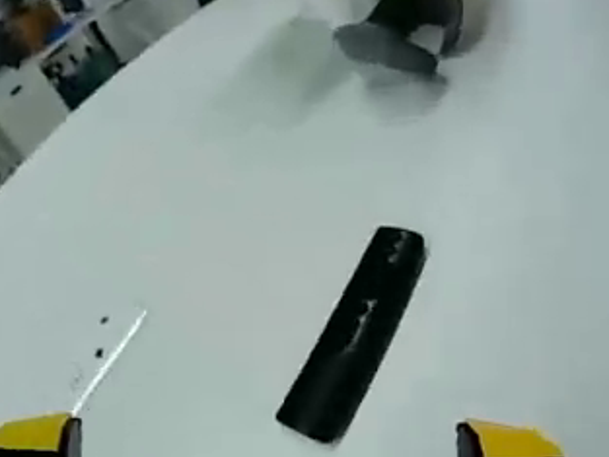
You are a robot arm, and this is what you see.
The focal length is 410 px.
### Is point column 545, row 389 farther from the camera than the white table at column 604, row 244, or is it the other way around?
The white table at column 604, row 244.

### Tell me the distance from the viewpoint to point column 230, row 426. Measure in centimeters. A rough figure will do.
~24 cm.

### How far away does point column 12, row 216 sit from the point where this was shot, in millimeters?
~550 mm.

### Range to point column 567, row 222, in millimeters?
~246 mm.

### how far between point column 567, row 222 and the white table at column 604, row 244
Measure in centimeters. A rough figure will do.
~3 cm.

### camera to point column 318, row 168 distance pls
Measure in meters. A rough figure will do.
~0.37 m.

